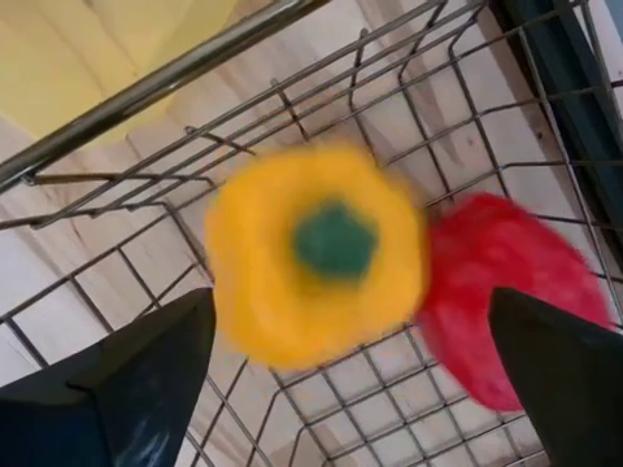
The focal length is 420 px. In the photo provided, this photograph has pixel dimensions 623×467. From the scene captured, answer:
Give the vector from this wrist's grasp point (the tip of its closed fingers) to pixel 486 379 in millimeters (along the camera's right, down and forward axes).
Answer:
(56, 37, 53)

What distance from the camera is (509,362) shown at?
0.096 m

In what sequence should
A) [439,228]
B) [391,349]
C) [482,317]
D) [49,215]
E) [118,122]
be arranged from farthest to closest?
[391,349], [49,215], [439,228], [482,317], [118,122]

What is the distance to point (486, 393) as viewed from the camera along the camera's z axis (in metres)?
0.167

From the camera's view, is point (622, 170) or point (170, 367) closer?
point (170, 367)

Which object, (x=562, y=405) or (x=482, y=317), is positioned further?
(x=482, y=317)

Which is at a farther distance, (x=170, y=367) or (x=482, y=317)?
(x=482, y=317)

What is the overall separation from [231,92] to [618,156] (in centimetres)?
18.4

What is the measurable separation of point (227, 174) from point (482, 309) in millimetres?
128

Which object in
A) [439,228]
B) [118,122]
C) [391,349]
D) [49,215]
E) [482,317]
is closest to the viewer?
[118,122]

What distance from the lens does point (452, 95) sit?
0.650 ft

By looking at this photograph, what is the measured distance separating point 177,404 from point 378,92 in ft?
0.532

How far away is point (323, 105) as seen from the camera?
0.650 feet

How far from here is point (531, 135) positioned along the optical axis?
20.3 cm

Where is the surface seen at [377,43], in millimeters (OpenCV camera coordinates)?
(30, -87, 192)

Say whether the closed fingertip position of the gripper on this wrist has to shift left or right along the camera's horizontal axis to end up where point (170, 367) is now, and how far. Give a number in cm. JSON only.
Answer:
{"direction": "left", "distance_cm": 3.8}

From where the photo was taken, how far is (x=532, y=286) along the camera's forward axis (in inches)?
5.80

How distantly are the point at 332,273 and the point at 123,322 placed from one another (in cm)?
14.2

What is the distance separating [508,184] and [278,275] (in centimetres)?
13.9

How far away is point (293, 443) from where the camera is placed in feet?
0.801

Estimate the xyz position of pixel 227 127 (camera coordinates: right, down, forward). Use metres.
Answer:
(-0.039, -0.050, 0.199)

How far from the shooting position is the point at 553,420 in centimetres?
8.1

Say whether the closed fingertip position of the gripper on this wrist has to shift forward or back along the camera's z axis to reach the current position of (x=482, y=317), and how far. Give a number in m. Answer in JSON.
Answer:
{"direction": "forward", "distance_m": 0.047}

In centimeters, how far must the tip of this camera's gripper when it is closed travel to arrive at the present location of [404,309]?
4.5

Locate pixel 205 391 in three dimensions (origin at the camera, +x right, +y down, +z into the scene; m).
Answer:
(-0.059, 0.088, 0.234)

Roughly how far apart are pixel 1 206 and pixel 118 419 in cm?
19.0

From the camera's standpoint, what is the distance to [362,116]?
7.87 inches
